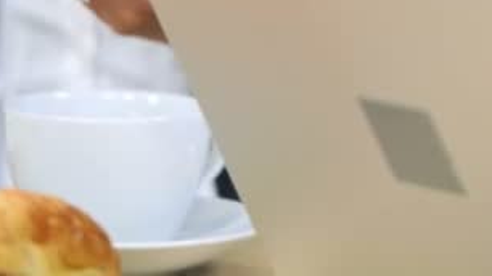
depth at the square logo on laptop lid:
1.22 meters
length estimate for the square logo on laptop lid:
0.06 meters
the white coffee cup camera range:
1.42 meters
